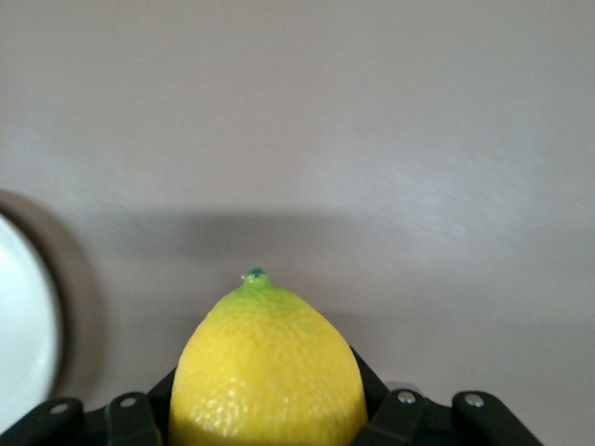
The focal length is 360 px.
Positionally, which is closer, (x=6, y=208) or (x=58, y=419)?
(x=58, y=419)

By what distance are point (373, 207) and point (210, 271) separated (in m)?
0.113

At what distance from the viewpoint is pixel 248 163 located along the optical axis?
232mm

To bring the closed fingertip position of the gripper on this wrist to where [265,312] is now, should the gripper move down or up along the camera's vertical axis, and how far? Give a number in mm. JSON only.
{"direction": "up", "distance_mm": 32}

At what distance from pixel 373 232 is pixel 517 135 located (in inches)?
4.16

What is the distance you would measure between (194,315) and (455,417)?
180 mm

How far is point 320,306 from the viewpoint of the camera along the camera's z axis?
0.231 meters

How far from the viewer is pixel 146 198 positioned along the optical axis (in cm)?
23.9

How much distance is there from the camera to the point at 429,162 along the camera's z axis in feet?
0.731

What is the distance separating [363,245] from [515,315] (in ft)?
0.340

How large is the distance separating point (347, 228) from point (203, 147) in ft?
0.352

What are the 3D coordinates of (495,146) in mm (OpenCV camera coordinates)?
(120, -48, 219)

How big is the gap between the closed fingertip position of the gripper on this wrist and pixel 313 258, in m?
0.079

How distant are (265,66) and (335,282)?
145 mm

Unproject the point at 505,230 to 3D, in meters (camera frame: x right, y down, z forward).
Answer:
(0.126, 0.004, 0.220)

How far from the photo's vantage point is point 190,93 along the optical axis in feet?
0.771

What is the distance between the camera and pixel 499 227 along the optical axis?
220 millimetres

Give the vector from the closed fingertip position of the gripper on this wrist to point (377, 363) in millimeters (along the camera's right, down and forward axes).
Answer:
(61, 30, 66)

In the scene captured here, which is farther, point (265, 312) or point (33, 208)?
point (33, 208)

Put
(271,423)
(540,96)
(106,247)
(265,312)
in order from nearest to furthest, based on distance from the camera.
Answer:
(271,423) < (265,312) < (540,96) < (106,247)

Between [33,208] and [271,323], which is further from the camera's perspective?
[33,208]

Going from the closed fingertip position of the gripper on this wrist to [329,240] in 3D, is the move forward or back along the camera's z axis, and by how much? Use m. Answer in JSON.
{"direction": "forward", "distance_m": 0.065}

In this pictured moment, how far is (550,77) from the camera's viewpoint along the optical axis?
0.707 feet

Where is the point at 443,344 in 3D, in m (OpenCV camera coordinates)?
(0.091, 0.076, 0.226)

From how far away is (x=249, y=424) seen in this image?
0.090 meters

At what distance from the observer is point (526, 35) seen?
0.216m

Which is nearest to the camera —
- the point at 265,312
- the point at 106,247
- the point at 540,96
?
the point at 265,312
